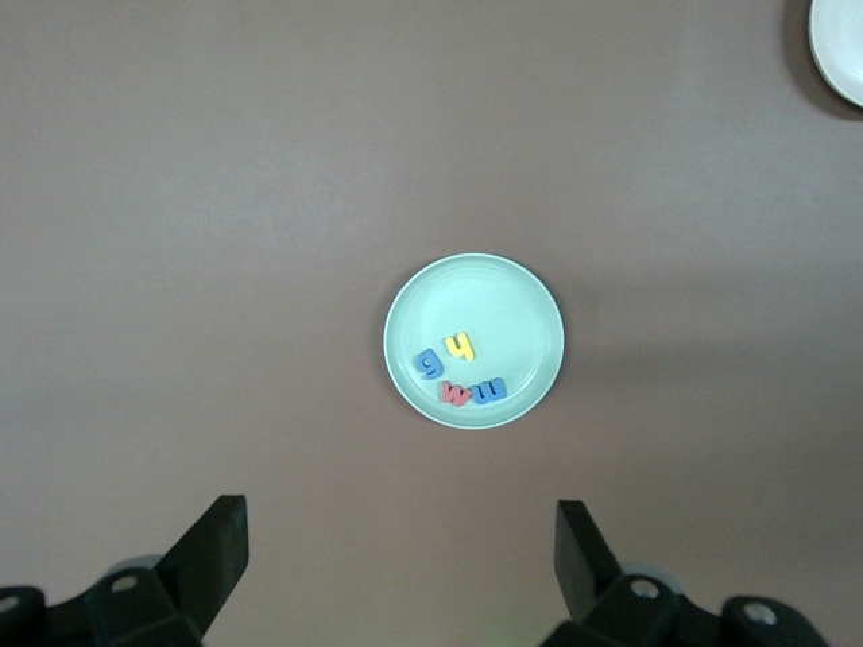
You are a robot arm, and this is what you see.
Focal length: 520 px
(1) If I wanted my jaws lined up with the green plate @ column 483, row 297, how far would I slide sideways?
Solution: Right 6.3 centimetres.
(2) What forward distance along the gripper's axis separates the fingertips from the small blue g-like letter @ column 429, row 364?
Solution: 44.2 centimetres.
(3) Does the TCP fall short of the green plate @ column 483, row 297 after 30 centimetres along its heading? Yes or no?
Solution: Yes.
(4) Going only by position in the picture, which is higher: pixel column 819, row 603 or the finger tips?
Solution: The finger tips.
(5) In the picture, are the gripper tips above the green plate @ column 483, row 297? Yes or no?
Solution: No.
